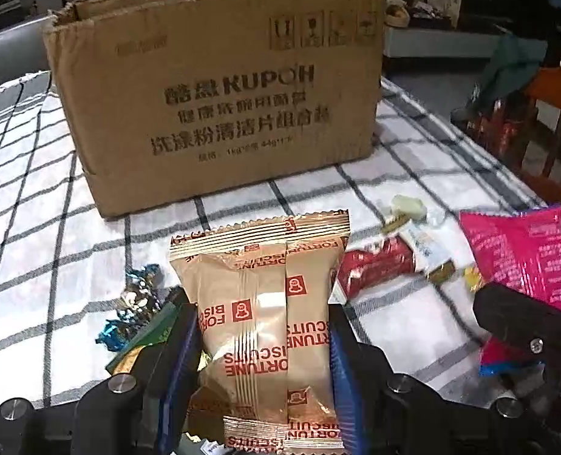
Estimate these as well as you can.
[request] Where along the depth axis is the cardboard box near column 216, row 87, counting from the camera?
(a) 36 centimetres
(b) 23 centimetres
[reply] b
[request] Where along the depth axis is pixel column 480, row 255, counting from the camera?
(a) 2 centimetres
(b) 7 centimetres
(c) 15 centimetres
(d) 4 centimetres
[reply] c
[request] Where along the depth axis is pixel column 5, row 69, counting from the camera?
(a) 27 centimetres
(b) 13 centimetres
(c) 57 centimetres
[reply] c
